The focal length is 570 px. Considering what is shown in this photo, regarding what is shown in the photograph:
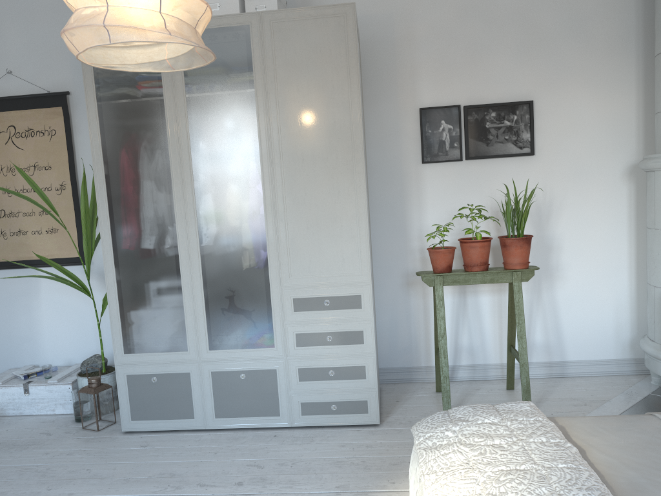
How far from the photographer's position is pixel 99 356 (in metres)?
3.59

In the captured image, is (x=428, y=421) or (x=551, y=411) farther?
(x=551, y=411)

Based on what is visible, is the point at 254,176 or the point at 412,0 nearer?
the point at 412,0

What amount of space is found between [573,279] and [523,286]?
31 centimetres

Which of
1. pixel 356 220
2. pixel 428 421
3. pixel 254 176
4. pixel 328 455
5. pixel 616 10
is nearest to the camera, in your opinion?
pixel 428 421

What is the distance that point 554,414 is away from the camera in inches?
121

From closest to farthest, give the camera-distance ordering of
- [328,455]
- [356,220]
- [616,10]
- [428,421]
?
[428,421]
[328,455]
[356,220]
[616,10]

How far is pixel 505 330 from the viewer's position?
12.1 ft

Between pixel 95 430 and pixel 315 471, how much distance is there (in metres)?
1.42

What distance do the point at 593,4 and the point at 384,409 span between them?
2698 millimetres

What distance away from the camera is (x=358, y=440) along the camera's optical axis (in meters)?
2.91

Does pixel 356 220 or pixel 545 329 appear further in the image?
pixel 545 329

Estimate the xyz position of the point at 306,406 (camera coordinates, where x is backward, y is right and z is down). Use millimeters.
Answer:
(-3084, -130, 797)

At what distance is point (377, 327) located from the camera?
3.75 metres

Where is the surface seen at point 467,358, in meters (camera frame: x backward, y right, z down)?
(-3.73, 0.89, 0.65)

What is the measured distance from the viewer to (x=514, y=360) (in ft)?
11.2

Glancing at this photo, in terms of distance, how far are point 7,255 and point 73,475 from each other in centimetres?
185

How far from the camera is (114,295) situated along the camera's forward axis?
10.2ft

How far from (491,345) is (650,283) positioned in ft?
3.27

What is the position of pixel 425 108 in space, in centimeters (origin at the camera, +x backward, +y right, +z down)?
(-354, 59, -93)

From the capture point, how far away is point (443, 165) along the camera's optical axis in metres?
3.60

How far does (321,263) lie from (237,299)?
2.78 meters

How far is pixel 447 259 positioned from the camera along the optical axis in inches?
124
